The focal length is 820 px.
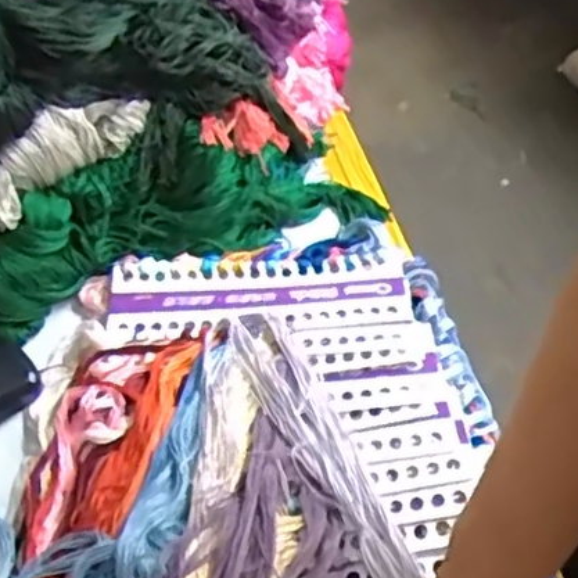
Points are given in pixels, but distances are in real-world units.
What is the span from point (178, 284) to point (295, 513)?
24.2cm

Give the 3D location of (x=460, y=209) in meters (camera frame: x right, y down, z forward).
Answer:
(0.355, -0.163, 1.743)

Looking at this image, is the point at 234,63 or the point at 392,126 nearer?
the point at 234,63

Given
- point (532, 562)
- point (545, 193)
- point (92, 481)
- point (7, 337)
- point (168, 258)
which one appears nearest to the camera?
point (532, 562)

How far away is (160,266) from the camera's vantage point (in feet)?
2.322

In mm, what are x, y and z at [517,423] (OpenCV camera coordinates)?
(105, 62, 385)

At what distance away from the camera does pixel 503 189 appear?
5.799ft

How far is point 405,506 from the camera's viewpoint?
21.08 inches

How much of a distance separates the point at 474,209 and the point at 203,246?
1.132 metres

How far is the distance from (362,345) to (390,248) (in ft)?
0.378

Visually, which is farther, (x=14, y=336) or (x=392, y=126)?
(x=392, y=126)

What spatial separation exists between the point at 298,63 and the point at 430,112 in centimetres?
122.1

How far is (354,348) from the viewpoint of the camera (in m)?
0.630

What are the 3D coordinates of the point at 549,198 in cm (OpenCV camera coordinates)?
(54.3, -18.7, 176.9)

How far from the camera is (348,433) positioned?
580mm

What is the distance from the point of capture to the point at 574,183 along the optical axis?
179.0 cm

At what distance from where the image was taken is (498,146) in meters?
1.802

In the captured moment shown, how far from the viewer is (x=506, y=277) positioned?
1.715 metres

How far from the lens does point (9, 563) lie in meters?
0.550

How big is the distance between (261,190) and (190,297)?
0.119 metres

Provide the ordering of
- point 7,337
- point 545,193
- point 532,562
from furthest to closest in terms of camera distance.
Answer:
point 545,193, point 7,337, point 532,562

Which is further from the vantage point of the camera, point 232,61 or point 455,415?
point 232,61

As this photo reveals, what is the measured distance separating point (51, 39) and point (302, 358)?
0.298m
